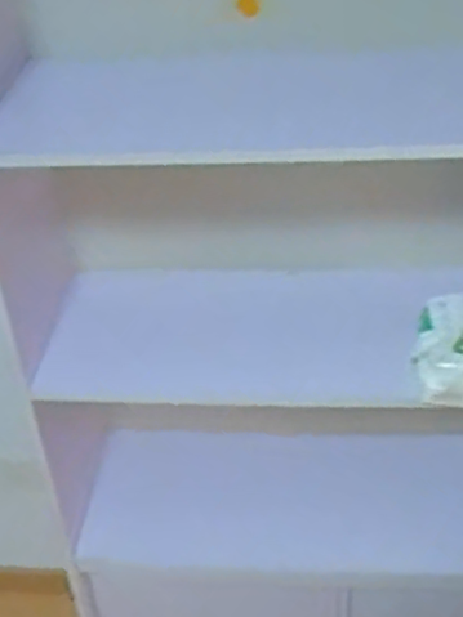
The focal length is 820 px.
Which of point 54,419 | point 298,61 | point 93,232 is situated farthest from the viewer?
point 54,419

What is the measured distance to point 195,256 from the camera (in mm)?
1159

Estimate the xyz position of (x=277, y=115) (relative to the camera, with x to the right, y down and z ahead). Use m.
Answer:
(0.056, -0.232, 0.962)

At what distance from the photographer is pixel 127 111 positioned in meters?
0.92

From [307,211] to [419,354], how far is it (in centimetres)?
30.1

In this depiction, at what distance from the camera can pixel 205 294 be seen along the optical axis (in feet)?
3.86

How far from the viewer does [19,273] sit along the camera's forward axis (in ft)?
3.56

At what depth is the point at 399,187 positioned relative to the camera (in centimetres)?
111.7

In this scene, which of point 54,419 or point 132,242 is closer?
point 132,242

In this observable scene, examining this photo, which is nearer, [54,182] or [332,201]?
[54,182]

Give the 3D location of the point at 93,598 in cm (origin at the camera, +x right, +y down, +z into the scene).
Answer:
(-19.6, 40.4, 121.2)

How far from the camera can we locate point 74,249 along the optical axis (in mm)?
1098

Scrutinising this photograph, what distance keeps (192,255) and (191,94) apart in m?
0.29

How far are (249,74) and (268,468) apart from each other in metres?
0.65

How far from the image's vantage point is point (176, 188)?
43.25 inches

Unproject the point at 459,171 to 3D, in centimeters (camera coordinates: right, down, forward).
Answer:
(30.6, -18.4, 109.5)

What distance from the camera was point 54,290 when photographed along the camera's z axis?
43.77 inches

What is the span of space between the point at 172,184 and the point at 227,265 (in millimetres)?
150

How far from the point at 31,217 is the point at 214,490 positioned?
0.54 metres

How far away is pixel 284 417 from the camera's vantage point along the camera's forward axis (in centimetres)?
128.9

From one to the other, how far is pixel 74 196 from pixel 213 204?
197mm

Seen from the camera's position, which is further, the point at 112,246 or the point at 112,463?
the point at 112,463

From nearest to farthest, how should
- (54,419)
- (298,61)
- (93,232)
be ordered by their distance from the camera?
(298,61)
(93,232)
(54,419)
